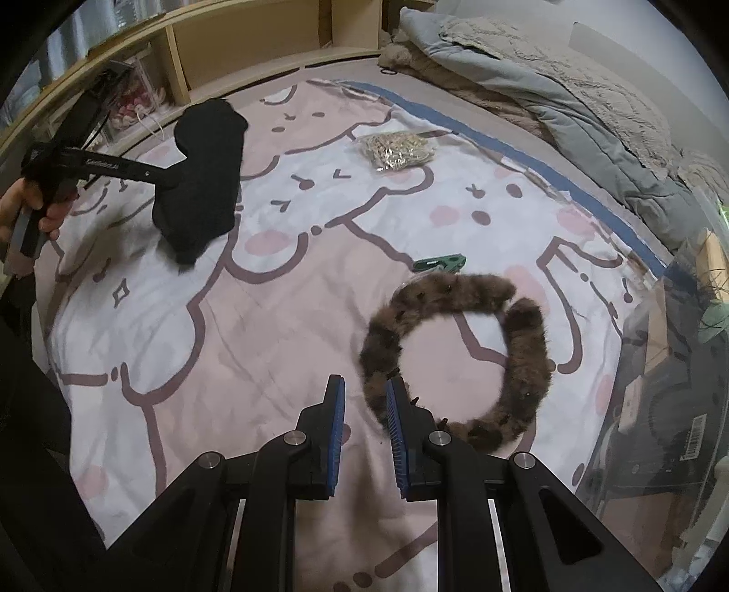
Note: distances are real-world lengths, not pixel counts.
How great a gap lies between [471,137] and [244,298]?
42.0 centimetres

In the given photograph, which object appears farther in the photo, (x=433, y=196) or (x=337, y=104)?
(x=337, y=104)

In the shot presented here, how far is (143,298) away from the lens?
228 mm

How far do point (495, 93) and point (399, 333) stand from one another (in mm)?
621

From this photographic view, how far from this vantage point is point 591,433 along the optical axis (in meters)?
0.179

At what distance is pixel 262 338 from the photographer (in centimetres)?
21.8

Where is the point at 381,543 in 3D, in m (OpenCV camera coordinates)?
(0.009, 0.159, 0.146)

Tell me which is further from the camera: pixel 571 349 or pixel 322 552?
pixel 571 349

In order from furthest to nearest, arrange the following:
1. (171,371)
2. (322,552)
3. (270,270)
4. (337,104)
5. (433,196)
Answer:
1. (337,104)
2. (433,196)
3. (270,270)
4. (171,371)
5. (322,552)

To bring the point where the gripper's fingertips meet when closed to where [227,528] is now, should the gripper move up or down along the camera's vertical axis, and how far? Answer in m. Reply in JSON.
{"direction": "down", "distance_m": 0.023}

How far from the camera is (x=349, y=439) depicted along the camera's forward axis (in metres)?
0.183

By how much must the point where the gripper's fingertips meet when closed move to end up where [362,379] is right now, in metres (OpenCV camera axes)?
(-0.005, 0.012, 0.076)

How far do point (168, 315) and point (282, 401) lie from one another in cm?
14.6

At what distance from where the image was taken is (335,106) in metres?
0.426

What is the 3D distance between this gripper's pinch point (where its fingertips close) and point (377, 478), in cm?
8.7

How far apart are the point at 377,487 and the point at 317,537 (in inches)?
2.28

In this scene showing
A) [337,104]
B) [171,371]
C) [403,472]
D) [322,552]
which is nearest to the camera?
[403,472]

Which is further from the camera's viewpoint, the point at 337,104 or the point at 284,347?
the point at 337,104

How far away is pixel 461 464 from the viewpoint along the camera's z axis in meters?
0.066

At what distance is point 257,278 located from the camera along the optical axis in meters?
0.247

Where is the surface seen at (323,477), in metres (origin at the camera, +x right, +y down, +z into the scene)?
(-0.012, 0.046, 0.069)

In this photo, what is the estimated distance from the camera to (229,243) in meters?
0.269

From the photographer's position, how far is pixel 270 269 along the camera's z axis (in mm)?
252

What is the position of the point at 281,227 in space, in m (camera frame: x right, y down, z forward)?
(-0.092, -0.091, 0.281)

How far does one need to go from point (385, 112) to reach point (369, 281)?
364 millimetres

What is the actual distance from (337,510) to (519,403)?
0.146 m

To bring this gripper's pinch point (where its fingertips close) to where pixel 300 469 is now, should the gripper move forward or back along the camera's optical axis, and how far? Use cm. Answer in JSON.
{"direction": "back", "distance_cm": 5.9}
